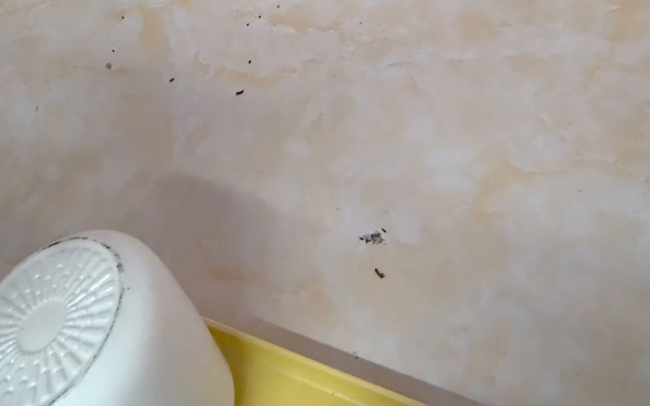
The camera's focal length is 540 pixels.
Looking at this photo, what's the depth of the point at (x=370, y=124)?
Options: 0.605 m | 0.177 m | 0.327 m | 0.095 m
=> 0.327 m
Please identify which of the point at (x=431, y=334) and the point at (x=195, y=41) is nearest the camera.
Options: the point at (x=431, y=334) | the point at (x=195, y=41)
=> the point at (x=431, y=334)
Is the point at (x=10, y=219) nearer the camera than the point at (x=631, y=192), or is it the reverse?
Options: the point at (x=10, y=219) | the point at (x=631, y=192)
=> the point at (x=631, y=192)
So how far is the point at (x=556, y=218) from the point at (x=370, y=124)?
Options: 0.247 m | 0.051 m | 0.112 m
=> 0.112 m
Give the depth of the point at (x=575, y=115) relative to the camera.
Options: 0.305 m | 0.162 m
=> 0.305 m
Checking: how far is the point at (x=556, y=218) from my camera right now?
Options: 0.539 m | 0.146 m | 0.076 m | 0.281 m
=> 0.281 m
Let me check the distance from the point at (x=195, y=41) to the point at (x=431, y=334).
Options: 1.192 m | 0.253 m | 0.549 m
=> 0.253 m
